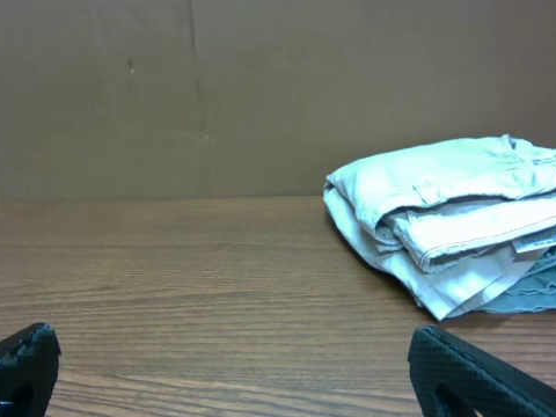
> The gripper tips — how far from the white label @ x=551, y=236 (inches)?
14 in
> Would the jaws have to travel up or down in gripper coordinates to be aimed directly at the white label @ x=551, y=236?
down
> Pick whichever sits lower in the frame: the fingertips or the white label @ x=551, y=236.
the fingertips
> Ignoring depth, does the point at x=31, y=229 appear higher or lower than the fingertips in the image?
higher
